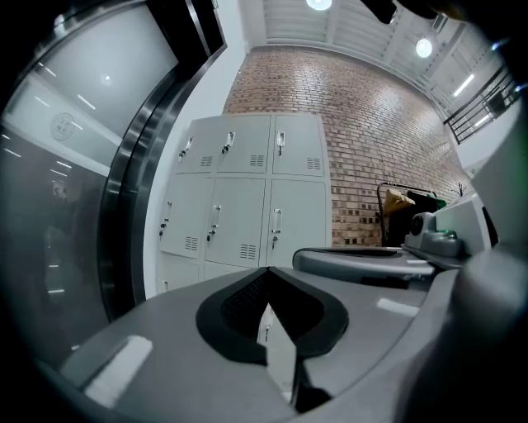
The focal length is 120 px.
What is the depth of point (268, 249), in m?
0.53
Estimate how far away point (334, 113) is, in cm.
111.7
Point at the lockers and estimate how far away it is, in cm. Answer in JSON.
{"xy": [238, 198], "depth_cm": 58.4}
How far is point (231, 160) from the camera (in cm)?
62.5
